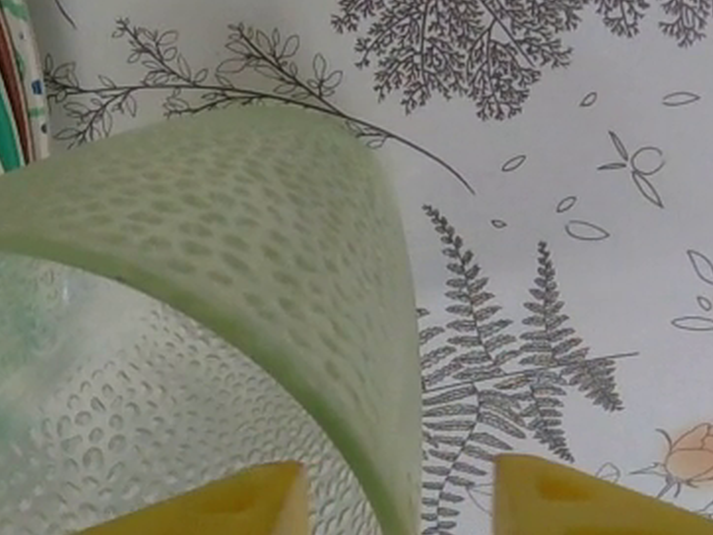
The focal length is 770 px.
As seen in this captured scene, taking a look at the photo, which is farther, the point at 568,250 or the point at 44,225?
the point at 568,250

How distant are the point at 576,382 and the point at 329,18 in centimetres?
10.7

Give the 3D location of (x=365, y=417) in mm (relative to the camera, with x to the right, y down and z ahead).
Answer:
(1, 14, 75)

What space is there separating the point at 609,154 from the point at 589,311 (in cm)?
3.9

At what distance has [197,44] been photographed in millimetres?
172

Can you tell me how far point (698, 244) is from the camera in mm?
174

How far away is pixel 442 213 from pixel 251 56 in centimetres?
5.7

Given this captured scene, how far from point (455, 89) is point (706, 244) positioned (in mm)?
68

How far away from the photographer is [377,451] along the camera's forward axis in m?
0.073

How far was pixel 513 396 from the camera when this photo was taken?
197mm

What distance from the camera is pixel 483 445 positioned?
20.4cm

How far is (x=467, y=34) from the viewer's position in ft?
0.535

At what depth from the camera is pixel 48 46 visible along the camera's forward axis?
178 mm

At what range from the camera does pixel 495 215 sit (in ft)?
0.585

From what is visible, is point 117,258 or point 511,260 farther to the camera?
point 511,260

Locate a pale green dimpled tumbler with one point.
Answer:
[40, 390]

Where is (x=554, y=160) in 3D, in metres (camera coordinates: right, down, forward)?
(0.045, -0.024, 0.171)

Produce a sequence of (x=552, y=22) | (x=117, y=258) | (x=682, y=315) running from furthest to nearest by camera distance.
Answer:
1. (x=682, y=315)
2. (x=552, y=22)
3. (x=117, y=258)
